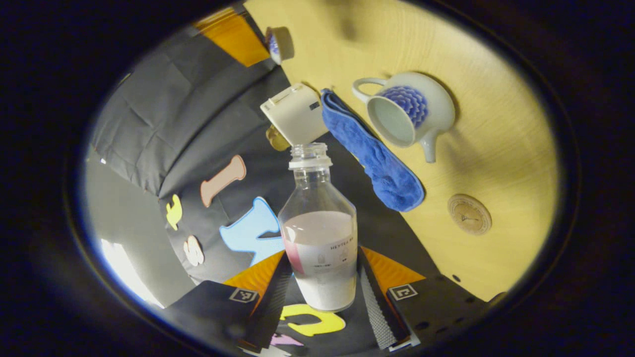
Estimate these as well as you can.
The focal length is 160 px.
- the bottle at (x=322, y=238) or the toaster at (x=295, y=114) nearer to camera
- The bottle
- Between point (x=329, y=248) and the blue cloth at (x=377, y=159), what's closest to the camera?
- Point (x=329, y=248)
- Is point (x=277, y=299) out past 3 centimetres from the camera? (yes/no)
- Yes
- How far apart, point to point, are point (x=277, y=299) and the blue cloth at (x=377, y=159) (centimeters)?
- Roughly 36.8 centimetres
